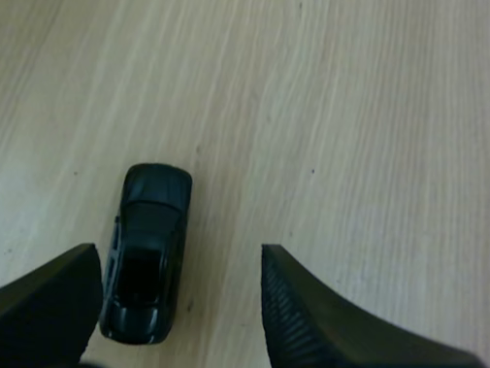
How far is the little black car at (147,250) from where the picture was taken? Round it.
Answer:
13 cm from the camera.
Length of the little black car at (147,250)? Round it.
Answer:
I'd guess 7 cm.
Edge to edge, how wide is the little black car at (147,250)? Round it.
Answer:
3 cm, roughly.
